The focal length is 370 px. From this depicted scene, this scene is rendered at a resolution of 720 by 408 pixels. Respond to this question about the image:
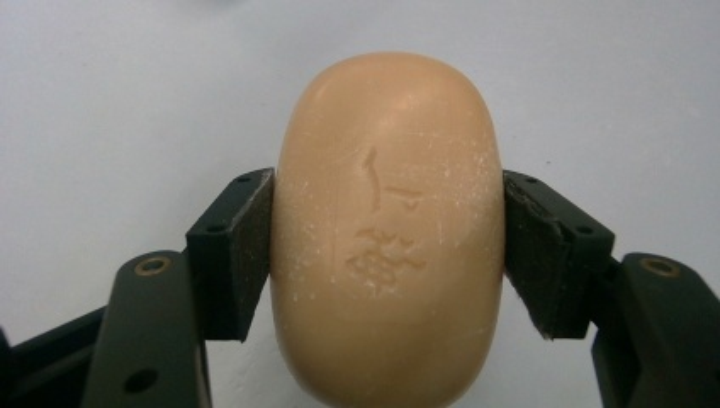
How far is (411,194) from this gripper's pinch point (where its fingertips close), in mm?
25

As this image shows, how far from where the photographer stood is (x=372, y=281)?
0.263ft

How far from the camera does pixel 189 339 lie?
5.5 cm

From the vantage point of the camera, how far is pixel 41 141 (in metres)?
0.184

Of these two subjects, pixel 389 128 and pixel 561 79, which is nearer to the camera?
pixel 389 128

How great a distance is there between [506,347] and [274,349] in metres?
0.097

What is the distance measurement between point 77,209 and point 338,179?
0.156m

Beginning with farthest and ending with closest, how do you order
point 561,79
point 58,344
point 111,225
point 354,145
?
point 561,79, point 111,225, point 354,145, point 58,344

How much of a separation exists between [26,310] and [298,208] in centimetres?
15.4

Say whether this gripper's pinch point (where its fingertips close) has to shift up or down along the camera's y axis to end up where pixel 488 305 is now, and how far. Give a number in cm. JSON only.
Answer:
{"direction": "down", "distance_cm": 2.9}

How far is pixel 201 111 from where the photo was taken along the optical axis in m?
0.189

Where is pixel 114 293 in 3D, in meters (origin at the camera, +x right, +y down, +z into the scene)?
(-0.043, 0.016, 0.064)

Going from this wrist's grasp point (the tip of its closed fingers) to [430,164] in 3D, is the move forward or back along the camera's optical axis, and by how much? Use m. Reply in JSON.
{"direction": "back", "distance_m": 0.021}

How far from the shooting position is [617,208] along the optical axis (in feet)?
0.559

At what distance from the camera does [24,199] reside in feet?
0.573

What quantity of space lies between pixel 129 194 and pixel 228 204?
4.80 inches

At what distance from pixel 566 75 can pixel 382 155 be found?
0.521 ft

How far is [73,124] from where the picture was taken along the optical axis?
0.613 feet

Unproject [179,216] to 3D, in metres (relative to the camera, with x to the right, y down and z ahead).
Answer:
(-0.084, 0.006, 0.171)

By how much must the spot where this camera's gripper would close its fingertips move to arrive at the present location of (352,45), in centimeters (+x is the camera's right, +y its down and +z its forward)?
(-0.9, -8.2, 9.2)

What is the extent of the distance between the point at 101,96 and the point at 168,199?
0.073 metres

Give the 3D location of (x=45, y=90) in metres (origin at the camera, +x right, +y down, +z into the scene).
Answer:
(-0.167, -0.060, 0.193)

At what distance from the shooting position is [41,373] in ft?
0.207

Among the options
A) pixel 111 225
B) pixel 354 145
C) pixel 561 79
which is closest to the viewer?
pixel 354 145

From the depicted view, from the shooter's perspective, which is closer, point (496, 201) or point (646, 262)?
point (646, 262)

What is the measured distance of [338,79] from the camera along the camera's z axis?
0.096 meters
